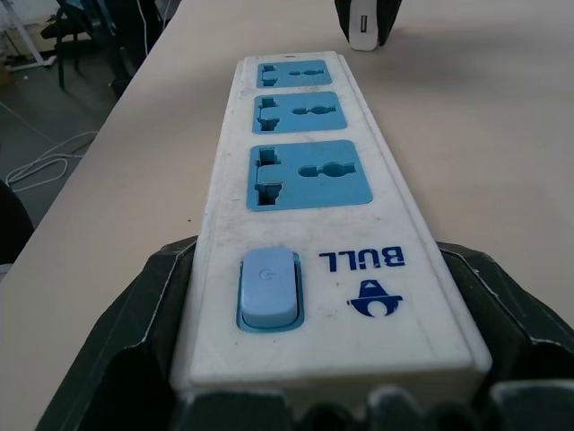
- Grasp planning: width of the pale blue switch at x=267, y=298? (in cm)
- Approximately 1 centimetre.
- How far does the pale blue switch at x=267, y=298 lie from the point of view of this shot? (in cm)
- It's 7 centimetres away.
